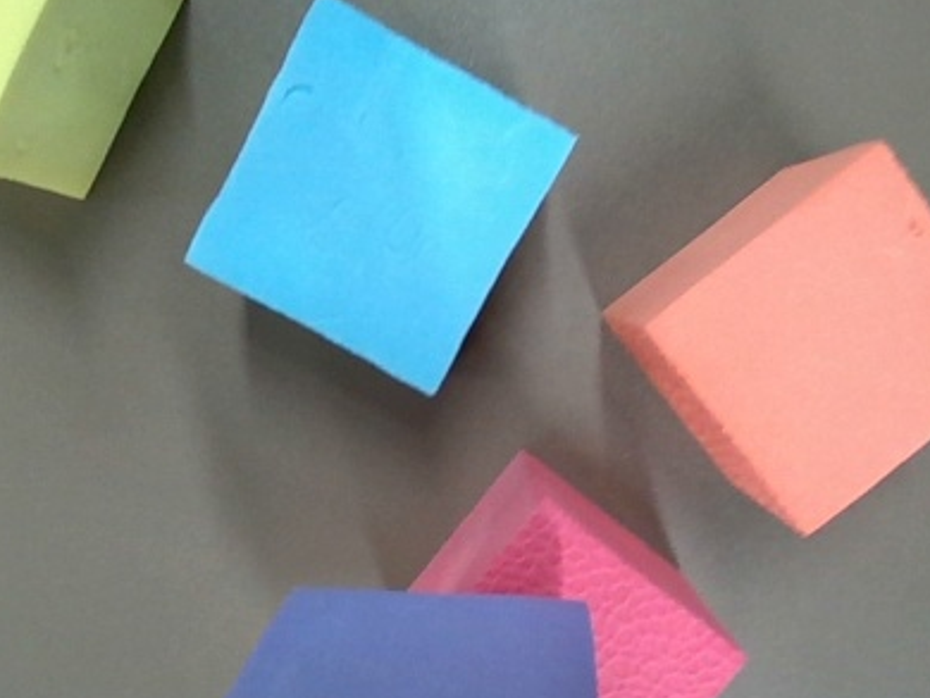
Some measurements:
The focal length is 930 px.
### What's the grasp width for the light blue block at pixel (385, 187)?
5.7 cm

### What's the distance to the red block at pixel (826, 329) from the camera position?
19.5 cm

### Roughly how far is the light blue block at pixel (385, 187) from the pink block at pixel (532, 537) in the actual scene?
7.9 cm

